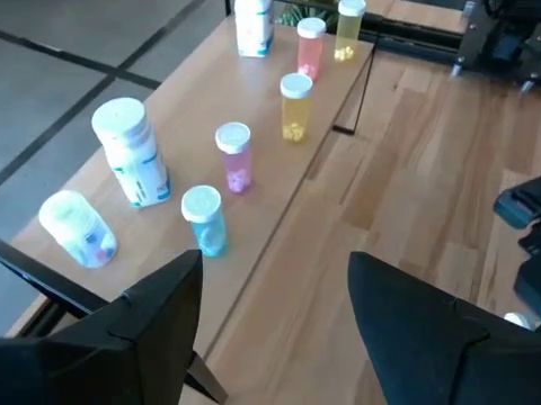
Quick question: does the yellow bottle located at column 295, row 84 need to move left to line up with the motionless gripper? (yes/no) yes
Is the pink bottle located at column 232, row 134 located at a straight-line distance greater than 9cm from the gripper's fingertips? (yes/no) yes
